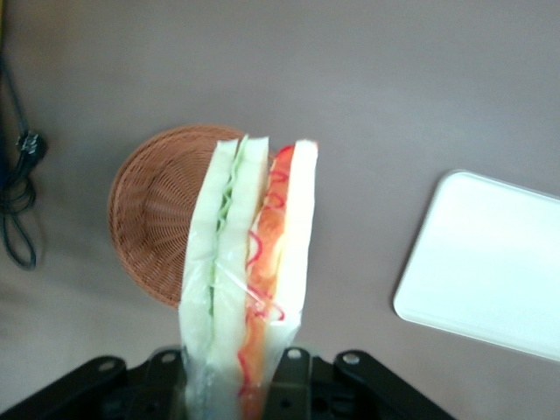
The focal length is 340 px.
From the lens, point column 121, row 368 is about 10.8 centimeters away.
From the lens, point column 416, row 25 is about 48.5 centimeters away.
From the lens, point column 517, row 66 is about 49.5 centimeters away.
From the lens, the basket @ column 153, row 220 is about 54.8 centimeters away.
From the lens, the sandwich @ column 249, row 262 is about 11.3 centimeters away.
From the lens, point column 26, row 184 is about 53.8 centimeters away.
